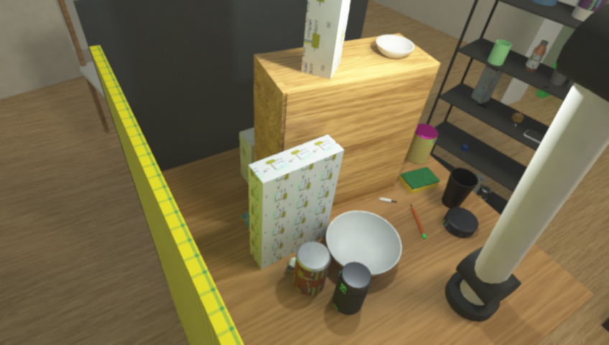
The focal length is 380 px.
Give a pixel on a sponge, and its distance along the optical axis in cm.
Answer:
(419, 180), 110.5 cm

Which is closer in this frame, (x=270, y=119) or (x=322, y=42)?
(x=322, y=42)

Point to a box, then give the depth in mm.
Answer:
(291, 198), 763 mm

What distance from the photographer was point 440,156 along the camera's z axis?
97.63 inches

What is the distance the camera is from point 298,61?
2.540ft

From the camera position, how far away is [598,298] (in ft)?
5.979

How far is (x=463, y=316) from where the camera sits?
83.4 cm

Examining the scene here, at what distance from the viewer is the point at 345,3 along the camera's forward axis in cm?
66.2

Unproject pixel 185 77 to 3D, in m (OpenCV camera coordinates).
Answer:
(-0.344, -0.273, 1.090)

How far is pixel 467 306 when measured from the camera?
82.3cm

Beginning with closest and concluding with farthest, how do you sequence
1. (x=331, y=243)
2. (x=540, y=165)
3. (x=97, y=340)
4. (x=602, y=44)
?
(x=602, y=44), (x=540, y=165), (x=331, y=243), (x=97, y=340)

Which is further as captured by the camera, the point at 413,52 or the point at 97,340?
the point at 97,340

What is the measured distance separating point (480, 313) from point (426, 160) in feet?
1.724

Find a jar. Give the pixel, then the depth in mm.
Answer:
(351,288), 744 mm

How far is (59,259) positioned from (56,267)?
1.46 inches

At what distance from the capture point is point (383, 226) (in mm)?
946

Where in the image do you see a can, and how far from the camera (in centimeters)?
(421, 144), 113.5 centimeters

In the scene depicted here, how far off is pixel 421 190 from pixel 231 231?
56.0 centimetres

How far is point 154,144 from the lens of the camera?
117.8 cm

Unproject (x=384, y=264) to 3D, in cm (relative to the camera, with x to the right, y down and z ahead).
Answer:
(19.0, 21.9, 89.5)

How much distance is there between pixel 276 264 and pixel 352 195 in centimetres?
28.1
